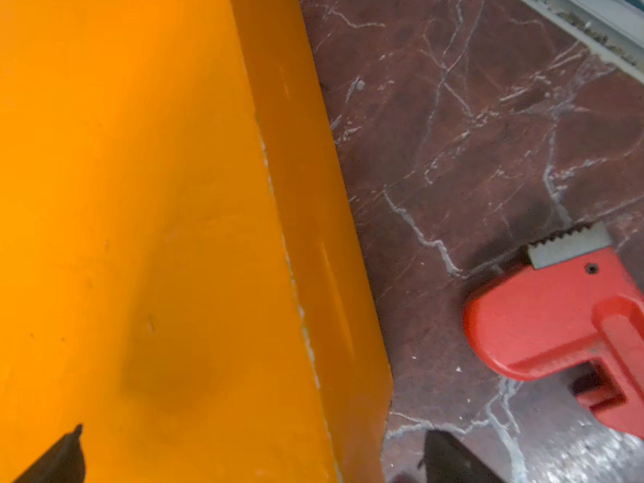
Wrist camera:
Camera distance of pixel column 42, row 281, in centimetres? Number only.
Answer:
11.0
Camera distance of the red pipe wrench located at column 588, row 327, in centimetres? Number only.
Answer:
16.2
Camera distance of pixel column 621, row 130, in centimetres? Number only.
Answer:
17.9
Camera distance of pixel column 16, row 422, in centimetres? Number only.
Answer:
11.4
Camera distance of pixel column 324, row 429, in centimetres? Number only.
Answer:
8.6
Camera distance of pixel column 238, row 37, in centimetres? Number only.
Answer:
9.3
